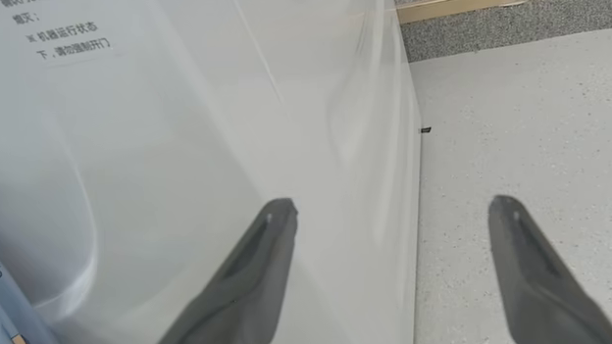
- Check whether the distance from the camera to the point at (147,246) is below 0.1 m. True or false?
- False.
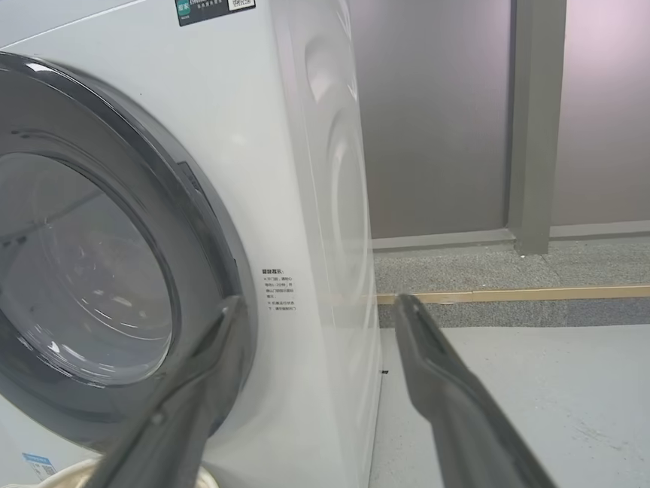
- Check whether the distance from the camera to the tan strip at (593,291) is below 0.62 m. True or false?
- False.
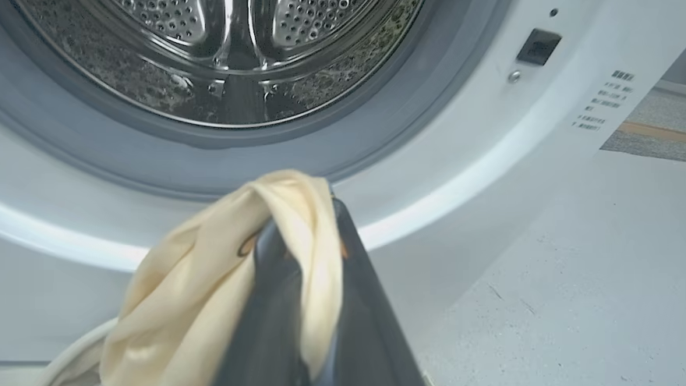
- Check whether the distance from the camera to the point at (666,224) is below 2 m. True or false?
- True.
